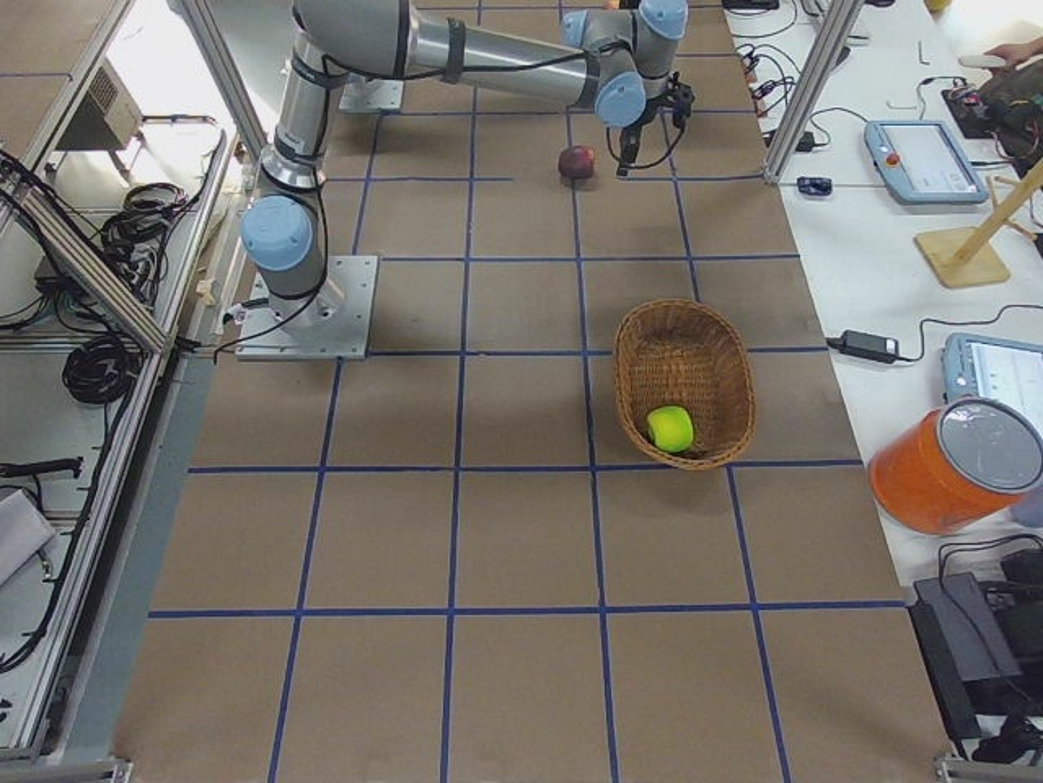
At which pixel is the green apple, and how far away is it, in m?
(670, 428), 0.998 m
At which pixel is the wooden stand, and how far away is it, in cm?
(963, 256), 136.8 cm
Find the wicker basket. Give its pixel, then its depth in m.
(683, 367), 1.141 m
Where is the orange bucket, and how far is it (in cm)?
(947, 467), 92.6 cm
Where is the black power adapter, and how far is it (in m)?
(874, 346), 1.250 m
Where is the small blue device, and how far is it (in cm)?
(807, 185), 149.3 cm
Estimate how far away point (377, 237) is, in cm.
133.4
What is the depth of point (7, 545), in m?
1.607
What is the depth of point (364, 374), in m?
1.160
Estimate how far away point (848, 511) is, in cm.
101.7
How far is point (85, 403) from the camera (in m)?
1.864
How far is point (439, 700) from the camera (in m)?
0.886
